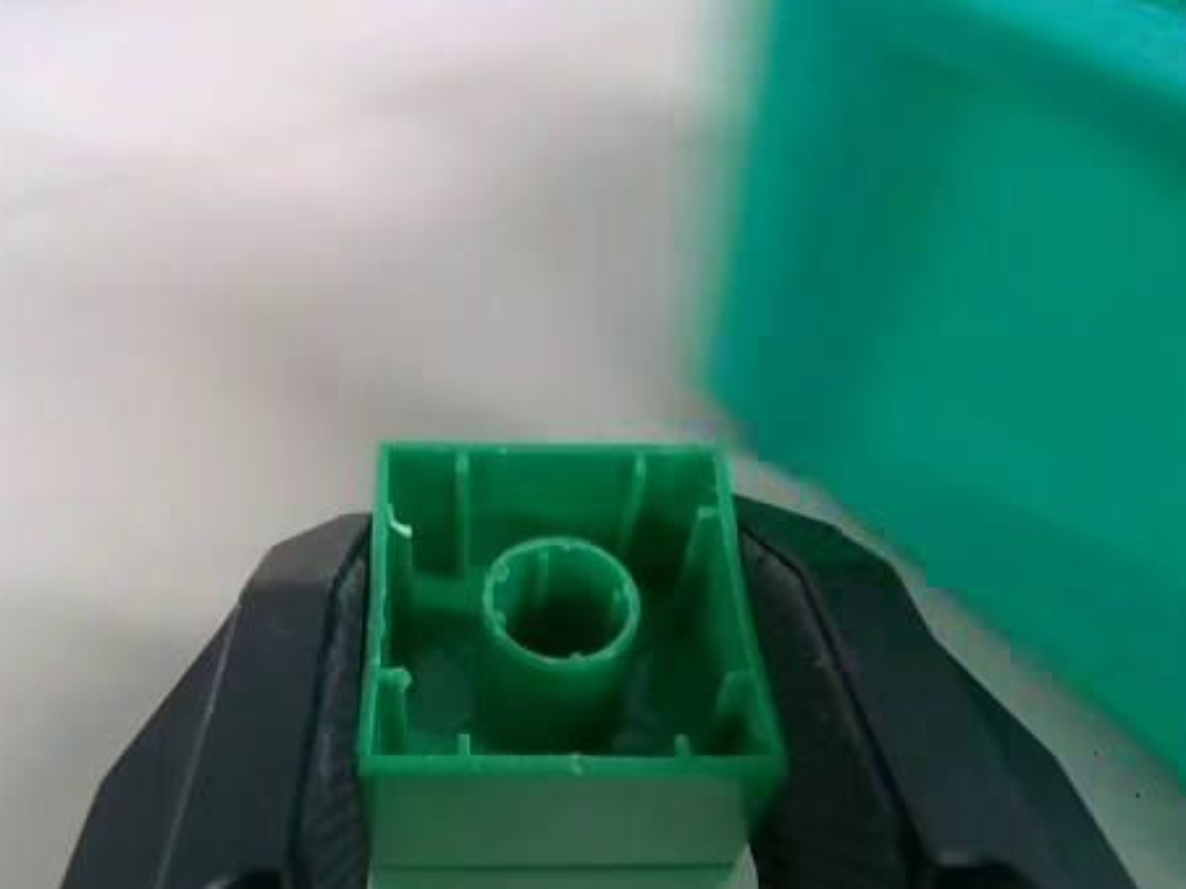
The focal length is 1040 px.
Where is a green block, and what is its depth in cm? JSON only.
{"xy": [602, 764], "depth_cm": 7.0}
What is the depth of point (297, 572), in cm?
7.5
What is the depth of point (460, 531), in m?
0.089
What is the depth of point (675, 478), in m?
0.086
